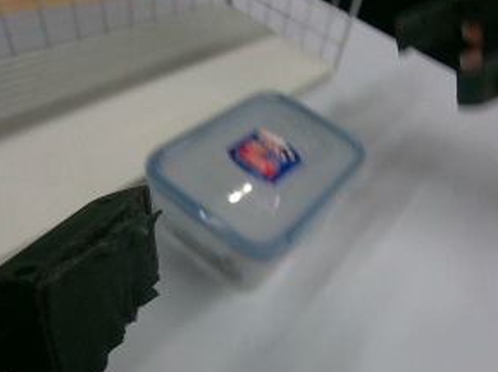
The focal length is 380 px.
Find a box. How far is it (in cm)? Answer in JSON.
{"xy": [247, 176], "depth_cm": 20.9}
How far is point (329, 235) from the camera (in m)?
0.26
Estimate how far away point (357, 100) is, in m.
0.39
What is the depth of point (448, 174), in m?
0.34
